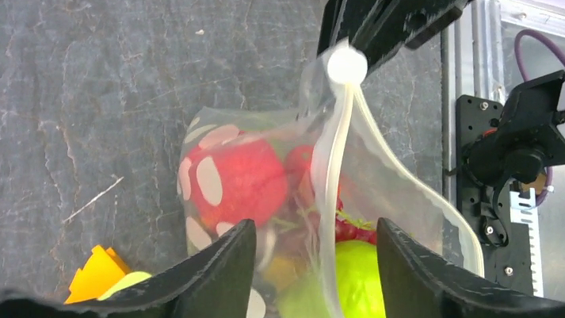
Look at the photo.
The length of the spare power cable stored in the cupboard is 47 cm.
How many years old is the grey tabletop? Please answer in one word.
Unknown
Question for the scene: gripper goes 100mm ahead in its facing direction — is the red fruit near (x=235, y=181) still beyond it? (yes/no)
No
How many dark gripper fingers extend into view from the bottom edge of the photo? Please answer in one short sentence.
There are two dark gripper fingers.
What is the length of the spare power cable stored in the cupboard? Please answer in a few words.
47 cm
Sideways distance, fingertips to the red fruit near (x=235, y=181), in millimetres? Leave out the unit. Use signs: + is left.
47
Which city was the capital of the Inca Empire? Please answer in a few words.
Cusco
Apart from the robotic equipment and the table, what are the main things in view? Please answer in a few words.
Spotted translucent bag, red and green items, orange object, yellow-green object
